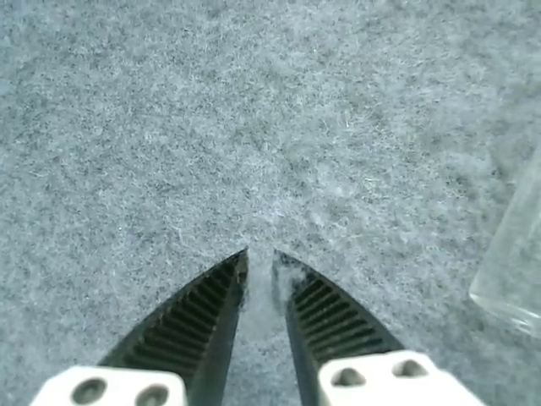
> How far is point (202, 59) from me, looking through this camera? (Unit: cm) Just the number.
18.6
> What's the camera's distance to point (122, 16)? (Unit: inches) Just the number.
7.7
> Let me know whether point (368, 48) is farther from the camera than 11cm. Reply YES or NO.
YES
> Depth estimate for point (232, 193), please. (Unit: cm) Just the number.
17.0
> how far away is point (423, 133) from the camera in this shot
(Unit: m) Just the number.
0.163
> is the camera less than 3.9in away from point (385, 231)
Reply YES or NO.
NO
